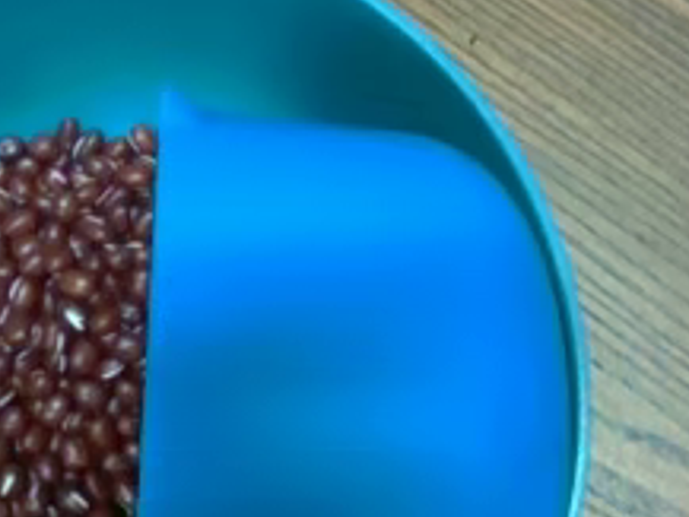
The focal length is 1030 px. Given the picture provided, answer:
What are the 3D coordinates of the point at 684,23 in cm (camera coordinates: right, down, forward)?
(8.9, -6.3, 29.8)

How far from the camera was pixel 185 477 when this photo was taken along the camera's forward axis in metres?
0.10

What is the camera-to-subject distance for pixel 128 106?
226 mm

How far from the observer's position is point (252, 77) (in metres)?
0.21

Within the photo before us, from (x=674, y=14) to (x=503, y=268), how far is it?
205 mm

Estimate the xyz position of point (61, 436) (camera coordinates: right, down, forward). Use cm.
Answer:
(-5.9, 3.7, 20.6)

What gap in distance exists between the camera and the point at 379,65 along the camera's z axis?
0.615 ft

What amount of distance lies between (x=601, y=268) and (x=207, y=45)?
0.415 feet

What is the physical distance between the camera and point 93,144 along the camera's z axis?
22.6 centimetres

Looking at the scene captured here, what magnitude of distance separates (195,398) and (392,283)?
25mm

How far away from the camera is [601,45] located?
0.29 m

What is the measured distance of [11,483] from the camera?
0.20 m

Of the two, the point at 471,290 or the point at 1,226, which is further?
the point at 1,226

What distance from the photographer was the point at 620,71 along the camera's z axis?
0.29 m

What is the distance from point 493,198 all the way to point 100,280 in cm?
11.0

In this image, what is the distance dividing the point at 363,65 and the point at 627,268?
0.394ft

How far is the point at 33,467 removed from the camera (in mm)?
204

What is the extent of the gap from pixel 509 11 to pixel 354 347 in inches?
8.25

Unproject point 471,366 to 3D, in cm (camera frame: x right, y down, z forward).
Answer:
(1.2, 1.1, 11.0)

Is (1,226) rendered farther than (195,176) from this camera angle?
Yes
